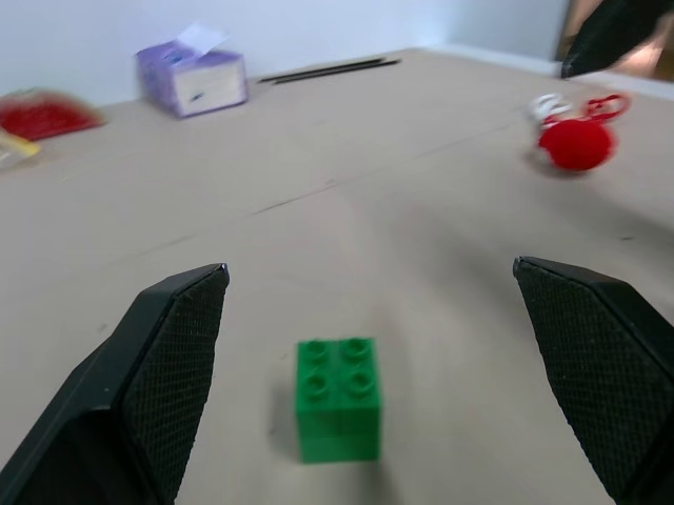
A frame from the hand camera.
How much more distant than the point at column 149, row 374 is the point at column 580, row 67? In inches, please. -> How much farther the point at column 580, row 67 is than the point at column 149, row 374 from the camera: 3.6 inches.
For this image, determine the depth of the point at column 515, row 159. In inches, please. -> The depth of the point at column 515, row 159 is 14.6 inches.
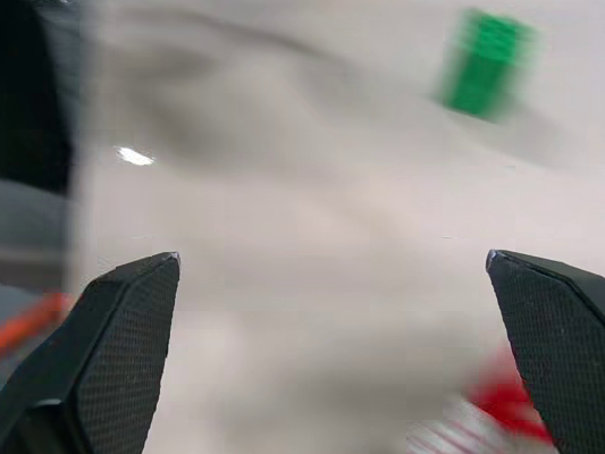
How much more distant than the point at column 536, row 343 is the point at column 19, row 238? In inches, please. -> How much farther the point at column 19, row 238 is than the point at column 536, row 343 from the camera: 12.0 inches.
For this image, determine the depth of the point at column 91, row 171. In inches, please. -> The depth of the point at column 91, row 171 is 8.2 inches.
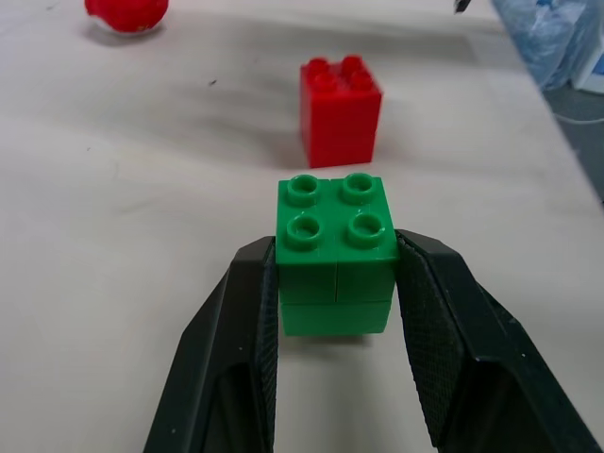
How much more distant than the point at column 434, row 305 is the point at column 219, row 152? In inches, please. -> How much farther the point at column 219, row 152 is than the point at column 434, row 305 from the camera: 4.2 inches.
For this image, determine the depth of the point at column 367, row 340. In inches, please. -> The depth of the point at column 367, row 340 is 4.2 inches.
